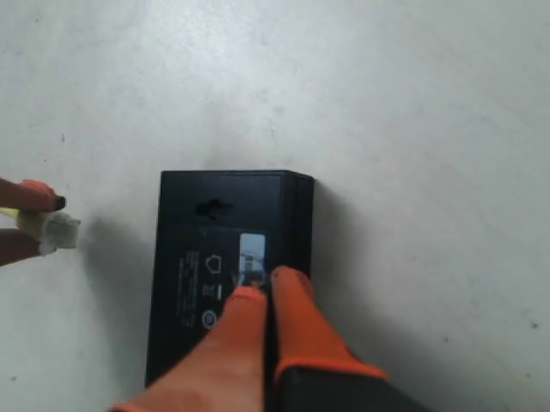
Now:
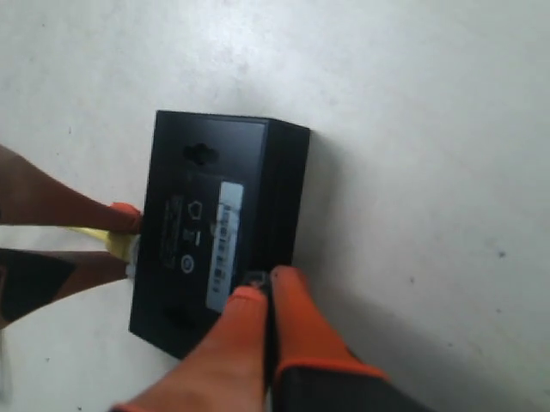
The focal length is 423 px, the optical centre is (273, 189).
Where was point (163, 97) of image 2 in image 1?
[166, 131]
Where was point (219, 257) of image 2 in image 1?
hidden
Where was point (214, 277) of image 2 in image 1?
hidden
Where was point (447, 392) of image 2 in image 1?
out of view
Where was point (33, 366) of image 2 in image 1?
out of view
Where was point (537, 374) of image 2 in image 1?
out of view
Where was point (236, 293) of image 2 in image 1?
on the gripper
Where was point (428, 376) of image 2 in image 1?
out of view
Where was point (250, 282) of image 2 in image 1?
on the gripper
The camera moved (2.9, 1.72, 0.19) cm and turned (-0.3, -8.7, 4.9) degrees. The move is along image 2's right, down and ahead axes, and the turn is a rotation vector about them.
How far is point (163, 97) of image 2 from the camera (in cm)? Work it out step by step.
Match in image 1: (166, 131)
Lens distortion: small
With the camera's turn undone = (166, 131) rotated by (0.3, 8.7, -4.9) degrees = (228, 137)
Disparity in x = 228 − 163 = 65 px
Pixels from centre = 228 − 273 = -45 px
Depth = (focal length × move right − pixels from centre × move ahead) / disparity = (423 × 2.9 − (-45) × 0.19) / 65 = (1226.7 − (-8.55)) / 65 = 1235.25 / 65 = 19.0 cm
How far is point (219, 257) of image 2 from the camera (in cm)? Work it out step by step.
Match in image 1: hidden, so can't triangulate
Estimated depth ≈ 12.9 cm
